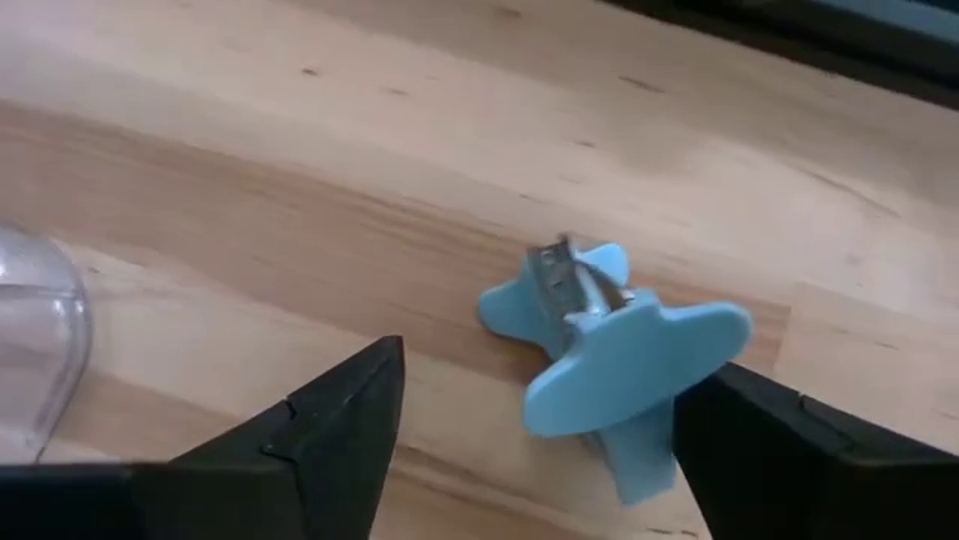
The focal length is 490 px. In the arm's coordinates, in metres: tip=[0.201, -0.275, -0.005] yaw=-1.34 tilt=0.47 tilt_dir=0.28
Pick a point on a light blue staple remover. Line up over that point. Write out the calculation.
Light blue staple remover: pixel (634, 350)
Spot straight below the gripper: (537, 352)
Offset right in the image ≈ 0.014 m
Offset up in the image ≈ 0.002 m
Image right, in the arm's axes = (cos(yaw), sin(yaw)) = (cos(-1.34), sin(-1.34)) = (0.229, -0.973)
Image up, in the arm's axes = (-sin(yaw), cos(yaw)) = (0.973, 0.229)
Move = offset right * image right + offset up * image up = 0.014 * (0.229, -0.973) + 0.002 * (0.973, 0.229) = (0.005, -0.013) m
New position = tip + move = (0.201, -0.275) + (0.005, -0.013) = (0.206, -0.288) m
Length of the move = sqrt(0.005^2 + (-0.013)^2) = 0.014 m
Lined up already (within 0.02 m)? 0.014 < 0.02, so yes
